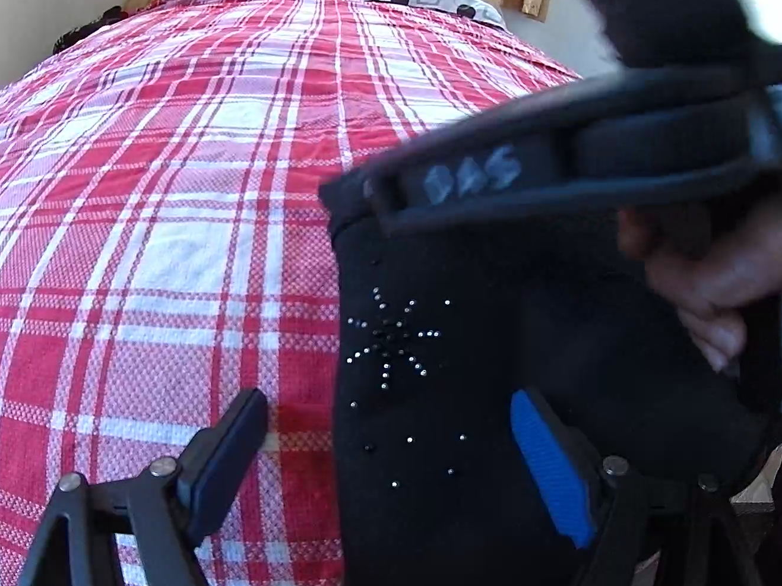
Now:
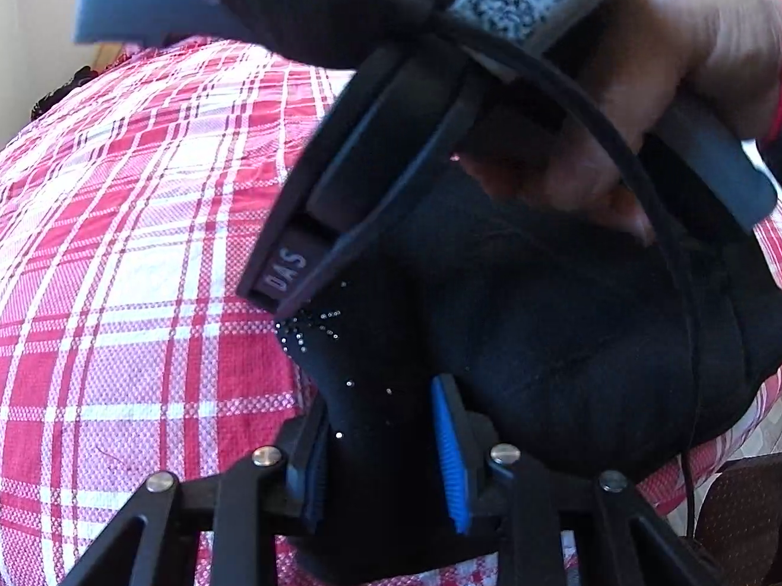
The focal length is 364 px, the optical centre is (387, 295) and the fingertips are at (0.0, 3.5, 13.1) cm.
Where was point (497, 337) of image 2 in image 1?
[601, 371]
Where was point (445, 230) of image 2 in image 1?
[561, 253]
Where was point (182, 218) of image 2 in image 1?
[228, 189]
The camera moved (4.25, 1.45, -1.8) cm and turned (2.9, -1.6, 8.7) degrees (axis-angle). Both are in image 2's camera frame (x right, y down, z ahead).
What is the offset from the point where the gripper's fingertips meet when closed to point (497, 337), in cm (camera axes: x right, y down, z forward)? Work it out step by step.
Match in image 1: (601, 371)
Lens distortion: too large to triangulate
Estimated depth ≈ 12.8 cm
Right of the camera = (x - centre x) · depth / focal length = (497 - 387) · 12.8 / 364 = 3.9 cm
Down from the camera = (y - centre y) · depth / focal length = (337 - 295) · 12.8 / 364 = 1.5 cm
From the fingertips = (right, down, depth) - fingertips = (3.9, 1.5, 12.8) - (0.0, 3.5, 13.1) = (3.9, -2.0, -0.3) cm
Between the fingers? no
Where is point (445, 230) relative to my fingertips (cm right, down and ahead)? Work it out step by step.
Match in image 1: (561, 253)
Lens distortion: too large to triangulate
Estimated depth ≈ 15.8 cm
Right of the camera = (x - centre x) · depth / focal length = (445 - 387) · 15.8 / 364 = 2.5 cm
Down from the camera = (y - centre y) · depth / focal length = (230 - 295) · 15.8 / 364 = -2.8 cm
From the fingertips = (right, down, depth) - fingertips = (2.5, -2.8, 15.8) - (0.0, 3.5, 13.1) = (2.5, -6.3, 2.7) cm
Between the fingers? no
